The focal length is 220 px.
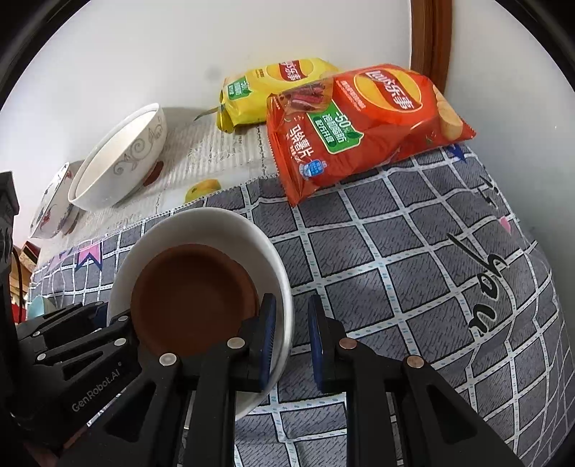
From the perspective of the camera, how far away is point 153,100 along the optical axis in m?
0.262

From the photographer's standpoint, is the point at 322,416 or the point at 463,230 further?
the point at 463,230

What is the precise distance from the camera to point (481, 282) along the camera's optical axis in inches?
4.23

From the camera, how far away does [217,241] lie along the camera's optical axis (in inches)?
5.31

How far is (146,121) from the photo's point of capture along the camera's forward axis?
0.260 metres

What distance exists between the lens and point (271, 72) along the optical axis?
221 millimetres

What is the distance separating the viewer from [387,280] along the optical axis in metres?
0.134

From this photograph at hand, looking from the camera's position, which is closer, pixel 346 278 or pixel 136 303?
pixel 136 303

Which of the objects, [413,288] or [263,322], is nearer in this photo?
[263,322]

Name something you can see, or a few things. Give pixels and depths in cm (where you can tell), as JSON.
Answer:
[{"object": "large white bowl lettered LEMON", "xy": [119, 162], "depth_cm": 17.9}, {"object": "small patterned bowl", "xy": [50, 208]}, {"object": "small brown dish", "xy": [194, 295], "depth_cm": 11.9}]

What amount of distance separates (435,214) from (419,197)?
2.0 cm

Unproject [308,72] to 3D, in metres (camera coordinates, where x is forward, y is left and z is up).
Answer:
(0.216, -0.020, 0.216)

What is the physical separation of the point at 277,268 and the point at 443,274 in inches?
4.42

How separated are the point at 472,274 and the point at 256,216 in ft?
0.560

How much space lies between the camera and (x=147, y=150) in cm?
20.9

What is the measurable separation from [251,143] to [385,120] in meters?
0.151

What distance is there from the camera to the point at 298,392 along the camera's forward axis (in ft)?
0.351

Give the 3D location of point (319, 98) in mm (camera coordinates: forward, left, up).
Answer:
(150, -22, 118)
